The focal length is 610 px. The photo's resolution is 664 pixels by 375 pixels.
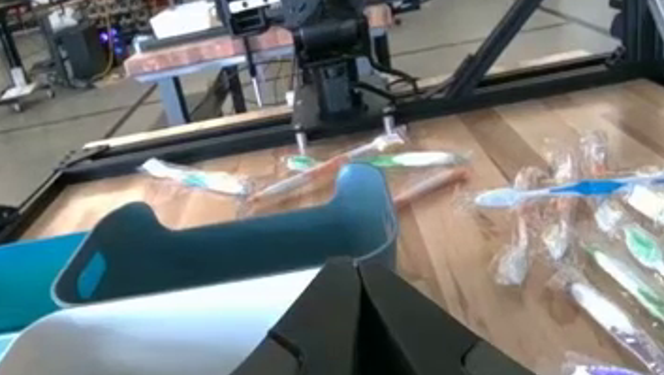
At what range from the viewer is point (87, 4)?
503.6 cm

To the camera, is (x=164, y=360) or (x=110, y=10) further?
(x=110, y=10)

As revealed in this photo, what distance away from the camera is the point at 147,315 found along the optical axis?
317mm

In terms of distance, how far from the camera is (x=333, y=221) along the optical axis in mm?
457

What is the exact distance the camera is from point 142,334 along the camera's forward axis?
1.056ft

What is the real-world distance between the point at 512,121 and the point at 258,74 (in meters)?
1.178

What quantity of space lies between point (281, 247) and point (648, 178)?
0.967 ft

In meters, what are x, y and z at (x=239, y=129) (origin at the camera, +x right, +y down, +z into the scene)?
(-0.126, -0.079, 0.821)

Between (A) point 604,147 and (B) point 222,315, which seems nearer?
(B) point 222,315

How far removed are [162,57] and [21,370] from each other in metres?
1.607

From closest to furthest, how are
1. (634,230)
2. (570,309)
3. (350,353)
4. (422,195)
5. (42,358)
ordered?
(350,353)
(42,358)
(570,309)
(634,230)
(422,195)

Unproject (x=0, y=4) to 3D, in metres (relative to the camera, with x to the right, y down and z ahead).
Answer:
(-2.693, -1.484, 4.802)

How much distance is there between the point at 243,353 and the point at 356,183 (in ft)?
0.523

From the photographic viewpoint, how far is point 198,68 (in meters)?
1.803

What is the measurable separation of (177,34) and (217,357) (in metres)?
1.774

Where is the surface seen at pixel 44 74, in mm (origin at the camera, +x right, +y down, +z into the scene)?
(-2599, -1018, 5360)

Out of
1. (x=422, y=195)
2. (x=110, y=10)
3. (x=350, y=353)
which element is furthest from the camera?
(x=110, y=10)

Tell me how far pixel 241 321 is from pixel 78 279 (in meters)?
0.129

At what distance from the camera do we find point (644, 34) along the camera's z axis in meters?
0.730

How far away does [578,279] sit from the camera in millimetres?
397

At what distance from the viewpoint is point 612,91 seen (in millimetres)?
731

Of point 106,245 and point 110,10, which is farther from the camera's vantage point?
point 110,10

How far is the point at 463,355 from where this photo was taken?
0.071 m
